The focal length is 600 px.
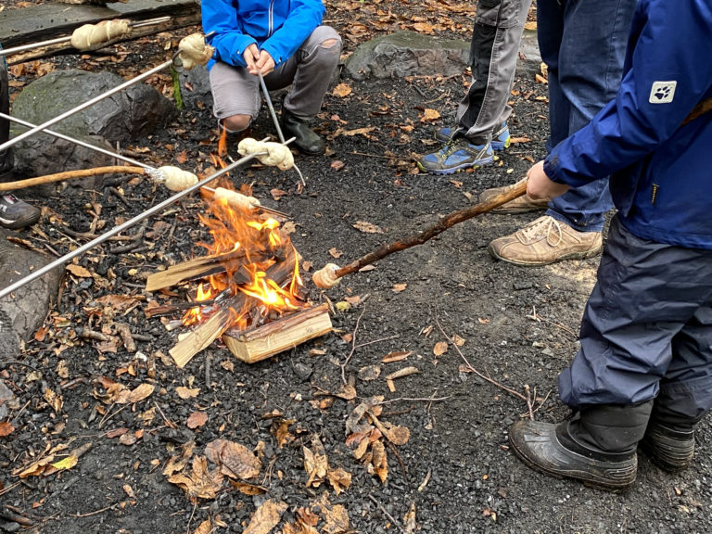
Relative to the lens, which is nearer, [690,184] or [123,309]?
[690,184]

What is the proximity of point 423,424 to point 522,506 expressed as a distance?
22.1 inches

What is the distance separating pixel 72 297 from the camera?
3.43 meters

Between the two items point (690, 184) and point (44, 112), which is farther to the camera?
point (44, 112)

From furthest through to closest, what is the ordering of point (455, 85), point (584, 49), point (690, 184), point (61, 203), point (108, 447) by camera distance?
point (455, 85) → point (61, 203) → point (584, 49) → point (108, 447) → point (690, 184)

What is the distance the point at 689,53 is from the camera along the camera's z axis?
5.74ft

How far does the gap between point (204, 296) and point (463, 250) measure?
66.6 inches

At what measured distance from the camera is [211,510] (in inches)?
96.0

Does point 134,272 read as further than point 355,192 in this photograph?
No

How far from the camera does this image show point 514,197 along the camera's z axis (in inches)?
94.1

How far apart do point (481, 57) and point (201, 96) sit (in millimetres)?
2597

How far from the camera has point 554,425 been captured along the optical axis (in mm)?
2711

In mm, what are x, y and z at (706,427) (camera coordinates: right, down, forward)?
(1667, 764, 2842)

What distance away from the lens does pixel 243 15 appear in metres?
4.68

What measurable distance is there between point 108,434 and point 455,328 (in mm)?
1831

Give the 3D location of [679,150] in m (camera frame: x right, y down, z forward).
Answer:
(1.07, -0.39, 1.98)

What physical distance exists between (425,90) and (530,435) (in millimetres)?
4257

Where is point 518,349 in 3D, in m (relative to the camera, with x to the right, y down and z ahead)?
(0.87, 0.44, 3.20)

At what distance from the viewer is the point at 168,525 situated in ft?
7.88

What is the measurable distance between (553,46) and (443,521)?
2816mm

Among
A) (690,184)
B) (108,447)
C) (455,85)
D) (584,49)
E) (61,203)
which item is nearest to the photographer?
(690,184)

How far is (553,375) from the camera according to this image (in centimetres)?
307

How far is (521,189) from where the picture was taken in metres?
2.37
